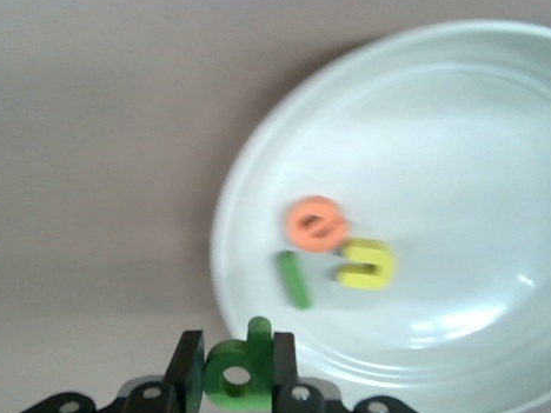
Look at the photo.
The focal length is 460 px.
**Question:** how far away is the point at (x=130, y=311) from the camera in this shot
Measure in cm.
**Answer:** 23.7 cm

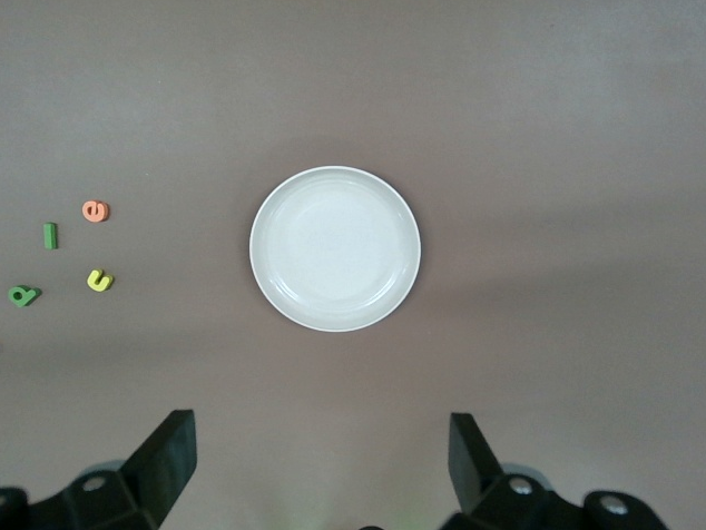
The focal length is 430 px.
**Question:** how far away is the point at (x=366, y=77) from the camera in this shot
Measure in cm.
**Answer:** 47.2 cm

